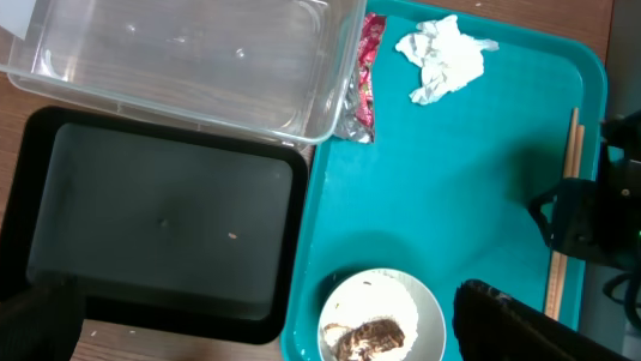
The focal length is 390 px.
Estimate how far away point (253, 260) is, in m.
0.399
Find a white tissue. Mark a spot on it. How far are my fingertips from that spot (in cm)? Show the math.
Where the fingertips would meet: at (266, 295), depth: about 9.5 cm
White tissue: at (441, 49), depth: about 40.3 cm
Ahead = object depth - fingertip depth = 40.3 - 9.5 = 30.8 cm
Right of the fingertips: about 17.8 cm
Down from the fingertips: about -14.5 cm
Straight-line distance = sqrt(ahead^2 + right^2 + down^2) = sqrt(30.8^2 + 17.8^2 + (-14.5)^2) = 38.4 cm
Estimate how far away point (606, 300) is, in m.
0.390
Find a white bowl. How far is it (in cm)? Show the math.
Position in the image: (356, 305)
Edges: (320, 320), (443, 320)
Apparent size = 443 - 320 = 123 px
Actual size: about 11.8 cm
Distance = focal length * actual size / apparent size = 390 * 11.8 / 123 = 37.4 cm
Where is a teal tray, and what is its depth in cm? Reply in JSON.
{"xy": [417, 202], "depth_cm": 41.7}
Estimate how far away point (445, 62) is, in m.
0.408
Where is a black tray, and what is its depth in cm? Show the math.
Position in the image: (153, 209)
Edges: (8, 201), (295, 252)
Apparent size = sqrt((295 - 8)^2 + (252 - 201)^2) = 291 px
Actual size: about 27.7 cm
Distance = focal length * actual size / apparent size = 390 * 27.7 / 291 = 37.1 cm
